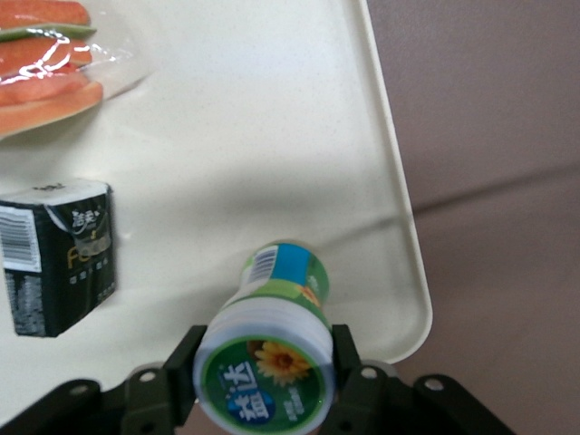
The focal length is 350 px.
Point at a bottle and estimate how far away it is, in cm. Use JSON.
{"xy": [265, 371], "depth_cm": 12.5}
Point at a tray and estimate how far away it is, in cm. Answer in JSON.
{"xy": [255, 140], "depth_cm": 19.7}
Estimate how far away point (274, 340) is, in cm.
12.2
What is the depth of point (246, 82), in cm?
18.9
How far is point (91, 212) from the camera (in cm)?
19.0
